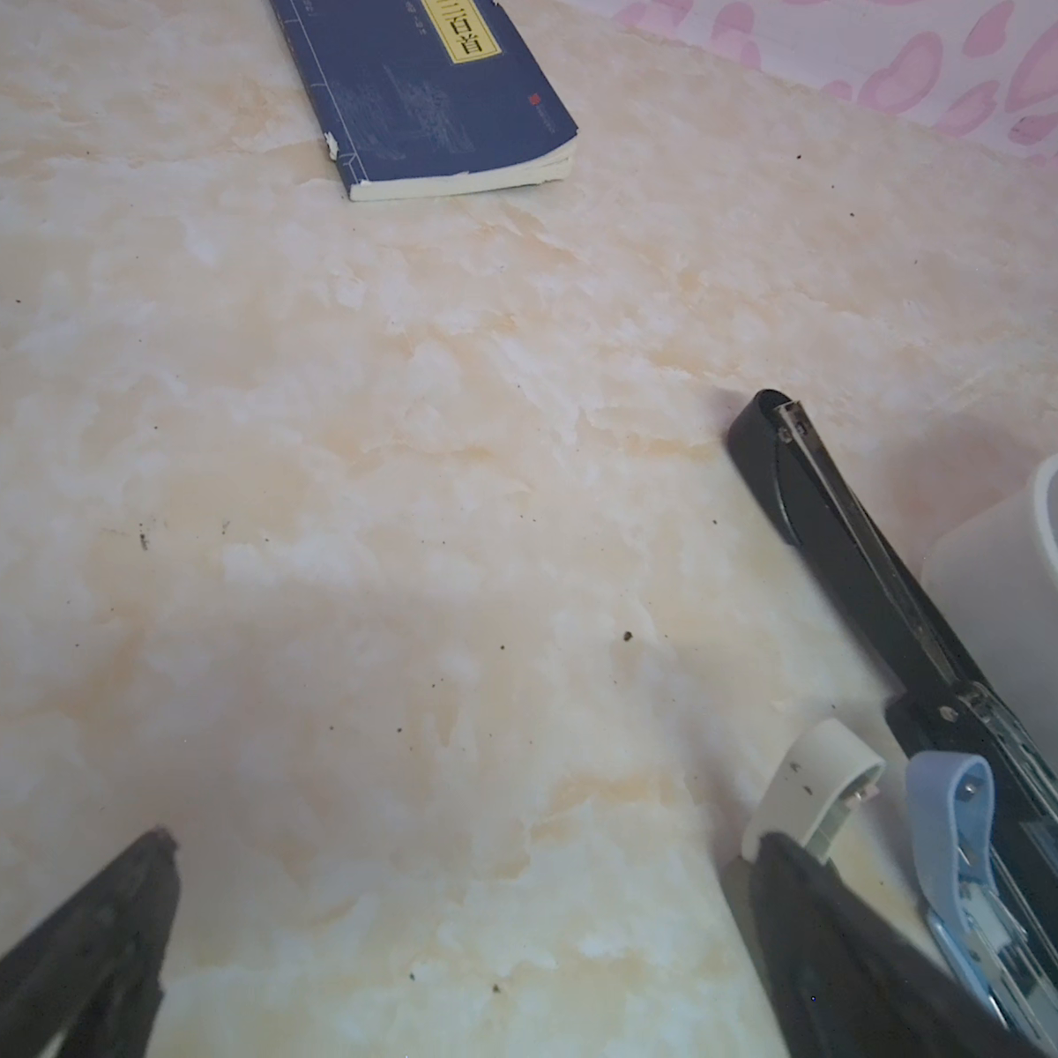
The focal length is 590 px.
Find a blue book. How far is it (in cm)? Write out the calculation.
Position in the image: (442, 115)
Edge pixels: (312, 100), (560, 100)
Size in pixels = 560 − 312 = 248 px
Physical size ≈ 13.3 cm
Distance from the camera = focal length × physical size ÷ size in pixels = 590 × 13.3 ÷ 248 = 31.6 cm
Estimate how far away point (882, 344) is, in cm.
35.8
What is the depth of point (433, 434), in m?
0.251
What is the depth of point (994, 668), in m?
0.240
